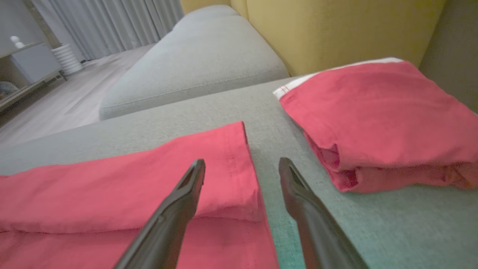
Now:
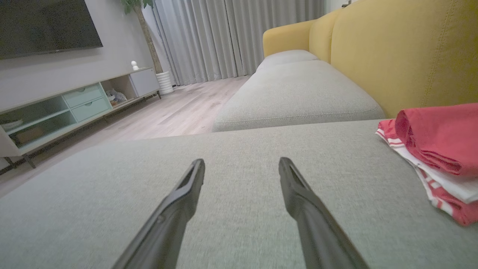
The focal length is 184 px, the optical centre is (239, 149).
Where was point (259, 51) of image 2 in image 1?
[179, 8]
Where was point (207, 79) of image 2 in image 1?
[123, 48]
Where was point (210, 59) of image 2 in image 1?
[121, 23]
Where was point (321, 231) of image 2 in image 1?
on the gripper
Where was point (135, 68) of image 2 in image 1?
[19, 45]
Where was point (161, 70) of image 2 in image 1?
[59, 43]
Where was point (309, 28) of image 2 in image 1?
out of view
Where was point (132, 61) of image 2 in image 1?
[11, 36]
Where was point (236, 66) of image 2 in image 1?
[155, 28]
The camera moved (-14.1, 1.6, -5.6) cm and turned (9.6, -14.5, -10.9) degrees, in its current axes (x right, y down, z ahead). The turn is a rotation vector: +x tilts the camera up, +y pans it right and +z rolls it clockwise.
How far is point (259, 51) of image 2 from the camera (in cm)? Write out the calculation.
Match in image 1: (179, 8)
Lens distortion: small
With the camera's turn undone = (179, 8) rotated by (-9.6, 14.5, 10.9) degrees = (252, 52)
Disparity in x = 252 - 259 = -7 px, too small to triangulate
Depth by eye ≈ 329.4 cm
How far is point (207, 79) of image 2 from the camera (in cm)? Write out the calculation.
Match in image 1: (123, 48)
Lens distortion: small
With the camera's turn undone = (123, 48) rotated by (-9.6, 14.5, 10.9) degrees = (200, 80)
Disparity in x = 200 - 207 = -7 px, too small to triangulate
Depth by eye ≈ 373.6 cm
